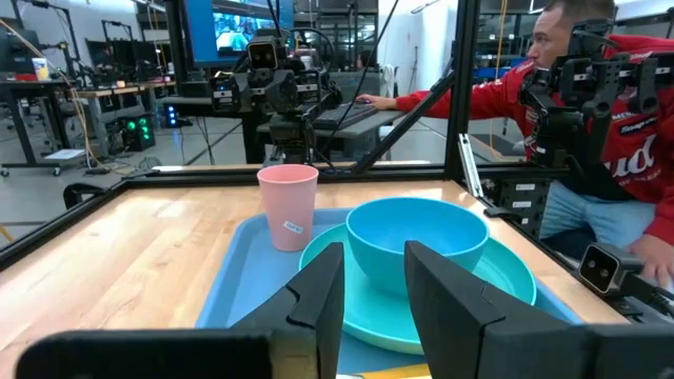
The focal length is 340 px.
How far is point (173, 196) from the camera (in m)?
0.696
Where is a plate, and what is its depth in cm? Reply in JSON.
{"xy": [377, 314], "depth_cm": 35.0}
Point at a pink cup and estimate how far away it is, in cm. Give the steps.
Location: (284, 211)
Edge pixels: (287, 164), (287, 251)
Apparent span = 251 - 164 = 87 px
True span ≈ 12.5 cm
Depth = focal length · true span / apparent span = 340 · 12.5 / 87 = 48.9 cm
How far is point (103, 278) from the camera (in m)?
0.423
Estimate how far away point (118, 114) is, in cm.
439.2
